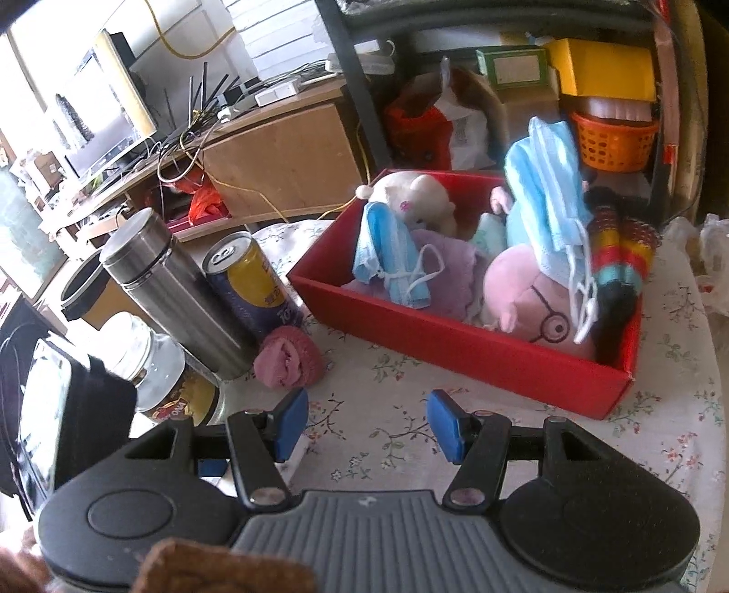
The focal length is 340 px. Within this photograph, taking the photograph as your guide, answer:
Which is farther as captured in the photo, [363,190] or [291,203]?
[291,203]

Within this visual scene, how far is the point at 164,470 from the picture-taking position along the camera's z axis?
0.056 m

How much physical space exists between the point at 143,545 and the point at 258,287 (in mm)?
263

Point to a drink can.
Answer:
(255, 283)

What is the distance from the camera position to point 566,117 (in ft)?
1.715

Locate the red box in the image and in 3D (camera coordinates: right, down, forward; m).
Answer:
(455, 347), at (0.061, 0.021, 0.230)

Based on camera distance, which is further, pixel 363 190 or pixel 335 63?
pixel 335 63

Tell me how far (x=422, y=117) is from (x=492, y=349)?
1.700 ft

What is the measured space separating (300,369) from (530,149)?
0.805 feet

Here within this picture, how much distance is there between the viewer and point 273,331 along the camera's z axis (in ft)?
0.981

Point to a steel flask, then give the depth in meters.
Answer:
(182,292), 0.254 meters

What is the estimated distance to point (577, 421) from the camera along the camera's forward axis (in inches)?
8.06

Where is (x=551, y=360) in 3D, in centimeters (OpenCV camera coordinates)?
(10.7, 2.5, 17.8)

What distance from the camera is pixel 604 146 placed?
1.636 ft

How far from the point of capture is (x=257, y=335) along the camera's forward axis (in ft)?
1.067

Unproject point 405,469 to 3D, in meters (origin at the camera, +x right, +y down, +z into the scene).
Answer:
(0.028, 0.111, 0.230)

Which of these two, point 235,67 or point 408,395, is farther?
point 235,67

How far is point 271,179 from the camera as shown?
2.380ft

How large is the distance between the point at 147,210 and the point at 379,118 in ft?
1.555

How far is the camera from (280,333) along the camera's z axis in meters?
0.290

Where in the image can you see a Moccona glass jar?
(159,373)
